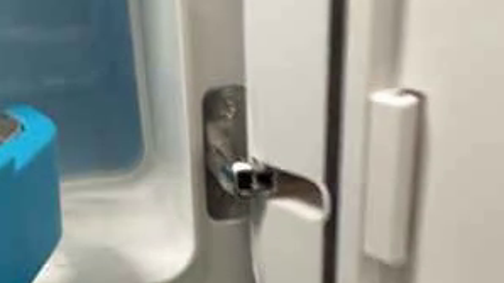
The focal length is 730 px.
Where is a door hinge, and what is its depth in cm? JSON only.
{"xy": [237, 178], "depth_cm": 17.2}
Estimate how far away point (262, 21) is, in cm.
15.8
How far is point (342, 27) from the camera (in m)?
0.139
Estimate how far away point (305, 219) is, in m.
0.164
